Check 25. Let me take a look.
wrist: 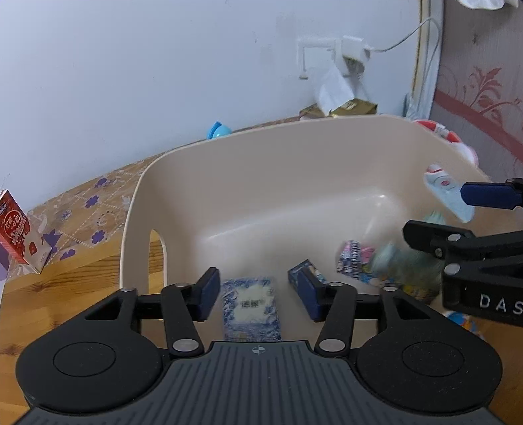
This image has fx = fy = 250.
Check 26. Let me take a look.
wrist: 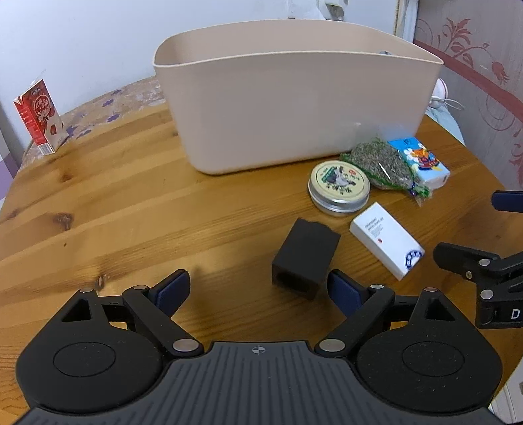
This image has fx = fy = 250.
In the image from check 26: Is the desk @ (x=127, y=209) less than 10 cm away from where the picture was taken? nope
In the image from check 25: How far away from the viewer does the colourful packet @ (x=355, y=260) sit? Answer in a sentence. That's 23.8 cm.
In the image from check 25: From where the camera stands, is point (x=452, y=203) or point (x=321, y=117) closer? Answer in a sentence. Point (x=452, y=203) is closest.
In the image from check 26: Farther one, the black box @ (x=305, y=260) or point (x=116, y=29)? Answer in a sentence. Point (x=116, y=29) is the more distant one.
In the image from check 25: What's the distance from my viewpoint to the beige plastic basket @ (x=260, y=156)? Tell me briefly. About 24.8 cm.
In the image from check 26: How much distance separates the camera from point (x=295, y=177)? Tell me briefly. Somewhere near 23.8 cm.
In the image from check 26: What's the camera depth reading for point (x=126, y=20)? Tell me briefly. 36.5 cm from the camera.
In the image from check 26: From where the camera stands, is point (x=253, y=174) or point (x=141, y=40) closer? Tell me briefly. point (x=253, y=174)
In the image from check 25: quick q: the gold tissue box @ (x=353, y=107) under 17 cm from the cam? nope
